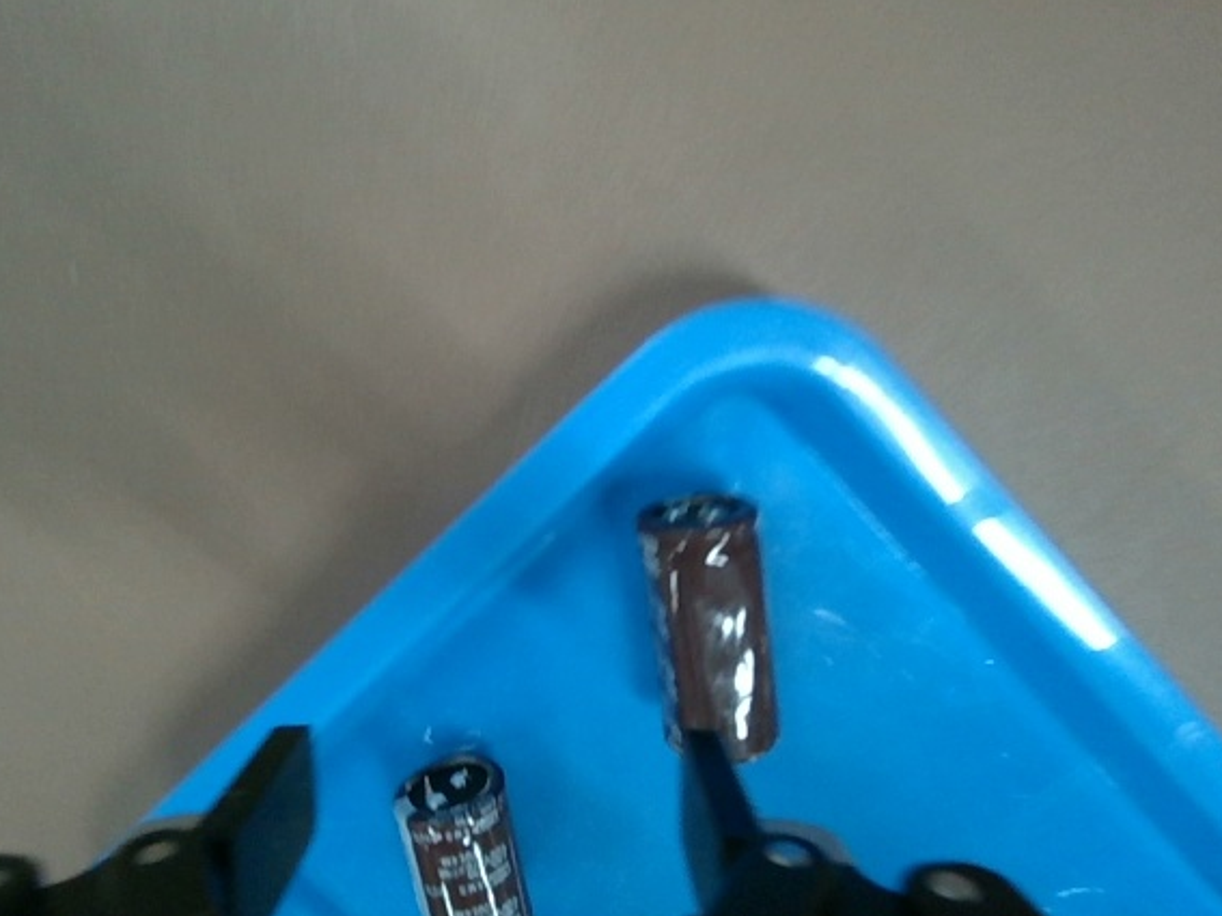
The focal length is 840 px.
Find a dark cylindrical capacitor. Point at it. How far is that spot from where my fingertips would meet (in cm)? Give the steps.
Where the fingertips would meet: at (495, 790), depth ≈ 16.4 cm
Dark cylindrical capacitor: at (451, 805), depth ≈ 21.4 cm
Forward = object depth - fingertip depth = 21.4 - 16.4 = 5.0 cm
Right of the fingertips ≈ -1.4 cm
Down from the fingertips ≈ 2.3 cm
Distance = √(forward² + right² + down²) = √(5.0² + (-1.4)² + 2.3²) = 5.7 cm
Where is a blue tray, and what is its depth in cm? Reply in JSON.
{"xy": [975, 714], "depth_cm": 22.1}
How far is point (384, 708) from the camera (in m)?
0.229
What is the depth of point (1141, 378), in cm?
20.2
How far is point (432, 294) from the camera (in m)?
0.206
